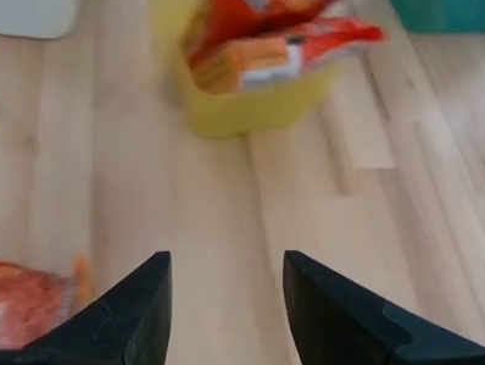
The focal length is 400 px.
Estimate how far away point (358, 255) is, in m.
0.317
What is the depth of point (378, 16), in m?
0.446
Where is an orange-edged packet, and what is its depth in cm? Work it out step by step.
Position in the image: (255, 61)
Opposite edges: (281, 31), (294, 77)
Size in the image = sqrt((294 - 281)**2 + (77 - 31)**2) = 48 px
Physical size ~ 3.2 cm
Distance from the camera = focal length * physical size / size in the image = 400 * 3.2 / 48 = 26.7 cm
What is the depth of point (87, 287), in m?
0.271
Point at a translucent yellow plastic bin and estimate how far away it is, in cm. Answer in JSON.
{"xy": [226, 115], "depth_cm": 33.3}
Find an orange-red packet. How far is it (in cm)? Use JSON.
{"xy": [255, 5], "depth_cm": 26.6}
